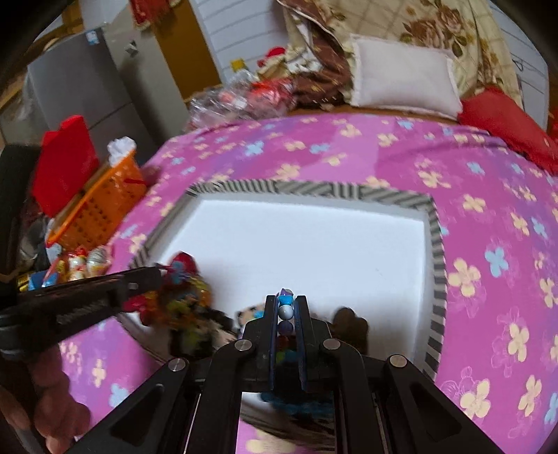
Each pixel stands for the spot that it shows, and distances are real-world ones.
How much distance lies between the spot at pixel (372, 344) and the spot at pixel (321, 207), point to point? 16.1 centimeters
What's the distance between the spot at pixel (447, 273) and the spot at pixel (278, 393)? 17.9 centimeters
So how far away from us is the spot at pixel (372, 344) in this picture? 14.3 centimeters
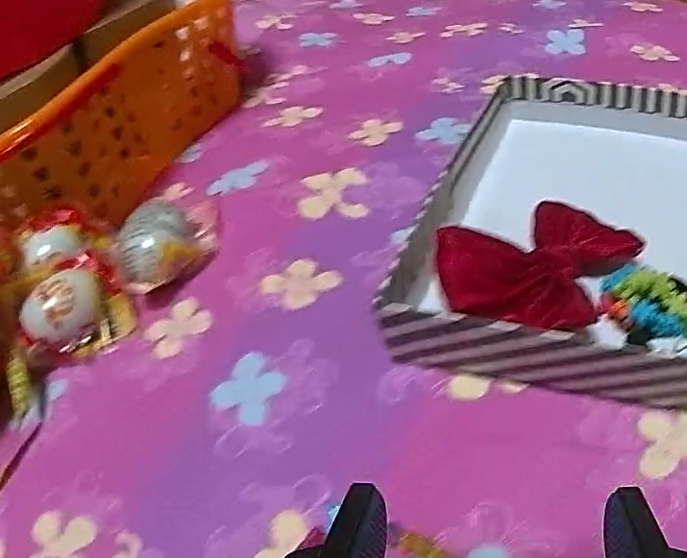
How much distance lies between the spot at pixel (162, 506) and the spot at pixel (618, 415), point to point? 19.8 centimeters
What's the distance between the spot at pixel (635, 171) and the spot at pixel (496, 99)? 10.0 centimeters
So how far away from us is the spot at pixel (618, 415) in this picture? 21.4 centimeters
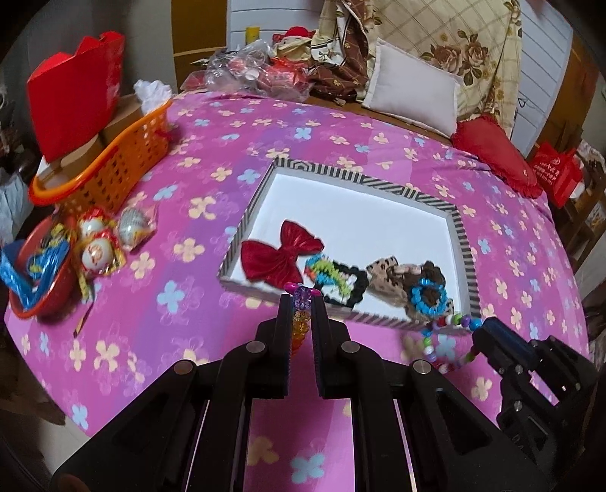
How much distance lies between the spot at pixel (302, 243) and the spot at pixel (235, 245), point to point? 8.2 centimeters
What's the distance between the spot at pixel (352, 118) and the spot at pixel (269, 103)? 24.6 centimeters
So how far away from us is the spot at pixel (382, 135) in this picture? 52.5 centimeters
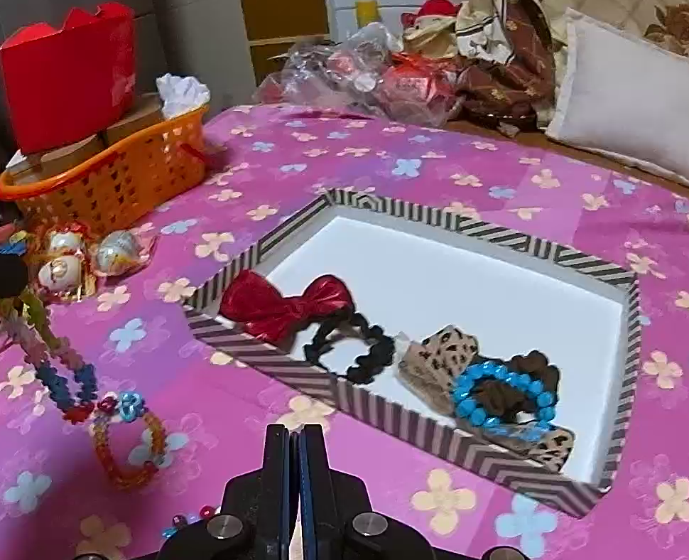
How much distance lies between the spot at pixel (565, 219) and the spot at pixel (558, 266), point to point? 11.0 centimeters
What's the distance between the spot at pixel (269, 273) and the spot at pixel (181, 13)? 152.8 centimeters
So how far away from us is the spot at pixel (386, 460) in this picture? 25.1 centimeters
